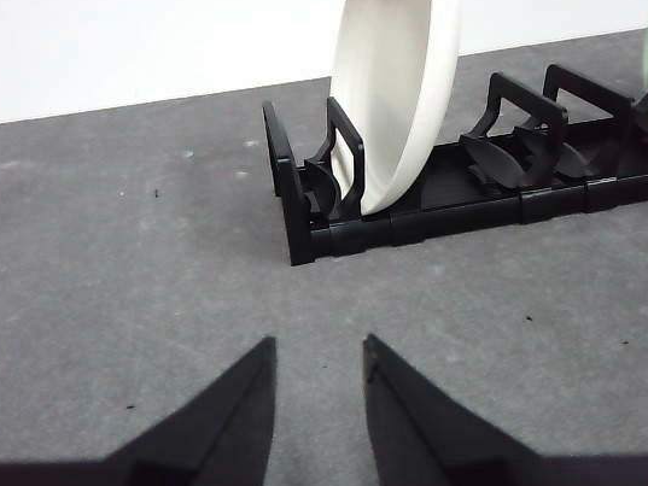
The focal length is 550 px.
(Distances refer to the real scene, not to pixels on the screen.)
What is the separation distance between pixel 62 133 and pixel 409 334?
0.501 m

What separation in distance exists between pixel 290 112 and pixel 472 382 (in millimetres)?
430

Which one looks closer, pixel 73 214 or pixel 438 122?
pixel 438 122

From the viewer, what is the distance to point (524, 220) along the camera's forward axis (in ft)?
1.267

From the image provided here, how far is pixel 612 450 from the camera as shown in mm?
236

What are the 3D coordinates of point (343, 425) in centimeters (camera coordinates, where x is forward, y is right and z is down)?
(25.7, 0.9, 8.6)

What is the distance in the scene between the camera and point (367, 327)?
0.312 metres

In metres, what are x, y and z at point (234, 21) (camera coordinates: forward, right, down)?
(0.681, -0.111, -0.276)

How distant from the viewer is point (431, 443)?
0.082m

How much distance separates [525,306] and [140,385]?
21.7 centimetres

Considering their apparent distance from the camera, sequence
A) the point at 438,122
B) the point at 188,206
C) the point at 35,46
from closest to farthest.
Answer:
1. the point at 438,122
2. the point at 188,206
3. the point at 35,46

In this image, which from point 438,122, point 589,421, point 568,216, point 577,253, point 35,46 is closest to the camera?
point 589,421

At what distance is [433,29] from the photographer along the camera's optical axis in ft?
0.923

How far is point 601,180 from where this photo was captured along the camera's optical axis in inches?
15.21

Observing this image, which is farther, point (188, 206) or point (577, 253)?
point (188, 206)

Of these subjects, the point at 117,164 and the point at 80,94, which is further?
the point at 80,94

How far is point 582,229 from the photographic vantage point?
378mm

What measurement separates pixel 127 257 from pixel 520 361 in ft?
0.887

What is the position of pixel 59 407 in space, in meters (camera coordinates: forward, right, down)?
(0.279, -0.135, 0.084)

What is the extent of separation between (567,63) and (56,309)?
643 mm

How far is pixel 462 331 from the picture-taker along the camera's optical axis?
0.304 m

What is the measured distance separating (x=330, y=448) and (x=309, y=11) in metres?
0.590

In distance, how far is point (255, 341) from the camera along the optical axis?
309 mm
